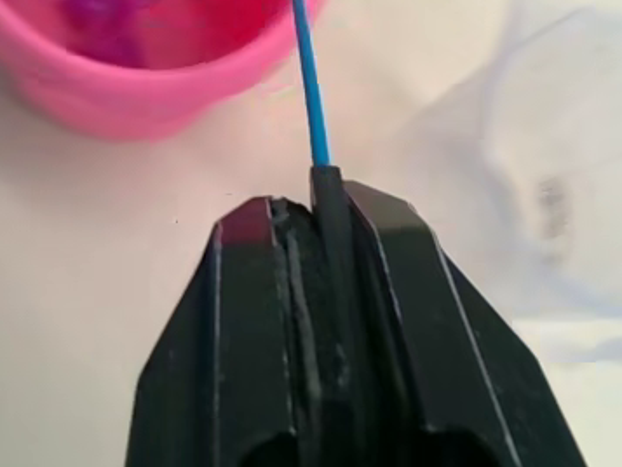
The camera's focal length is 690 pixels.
Input: In this picture, how far from the camera is the spot at pixel [256, 344] in centimeters? Just the number.
Output: 6.3
Input: In this picture, how far from the camera is the spot at pixel [114, 75] in centimeters? Just the number.
Output: 20.3
Input: In this picture, how far from the camera is the spot at pixel [311, 260] in centimeters? Just the number.
Output: 7.6
Input: In this picture, how far from the camera is the spot at pixel [7, 147] in centimeters? Just the number.
Output: 26.3
Input: In this picture, how far from the camera is the spot at pixel [138, 433] in centimeters? Just the number.
Output: 6.1
Input: In this picture, how far from the camera is the spot at pixel [439, 365] in centimeters? Just the number.
Output: 6.3
Input: Compute the depth of the spot at pixel [495, 335] in camera coordinates. In centimeters, please. Just the number.
Output: 6.7
Input: what's the real distance the spot at pixel [114, 75] to the spot at pixel [138, 433]
In centimeters, please. Just the number.
Output: 16.3
